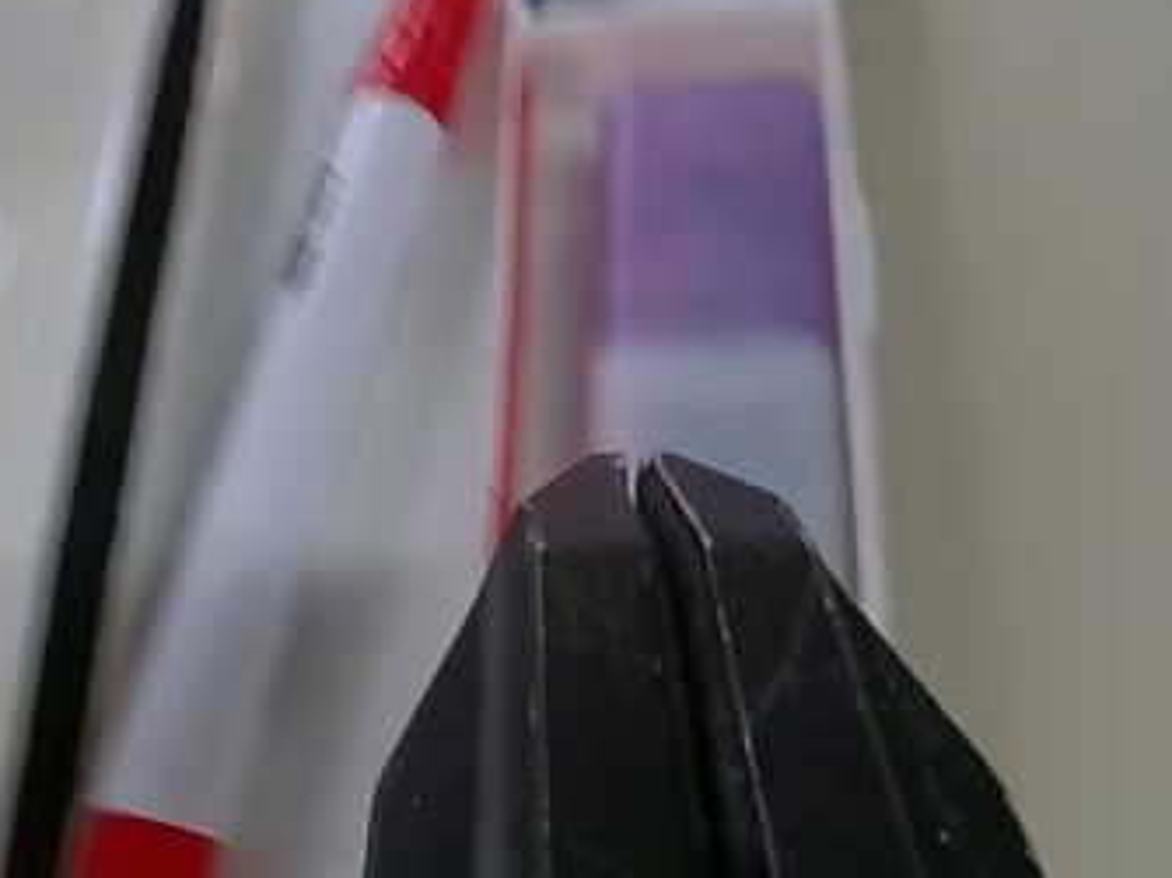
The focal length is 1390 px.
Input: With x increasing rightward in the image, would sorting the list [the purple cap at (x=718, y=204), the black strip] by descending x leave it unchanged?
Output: Yes.
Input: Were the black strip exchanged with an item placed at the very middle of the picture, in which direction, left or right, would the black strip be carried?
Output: Right.
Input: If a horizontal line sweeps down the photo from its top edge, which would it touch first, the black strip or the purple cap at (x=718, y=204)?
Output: The purple cap.
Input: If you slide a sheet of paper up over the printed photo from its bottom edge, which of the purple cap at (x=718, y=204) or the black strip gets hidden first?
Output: The black strip.
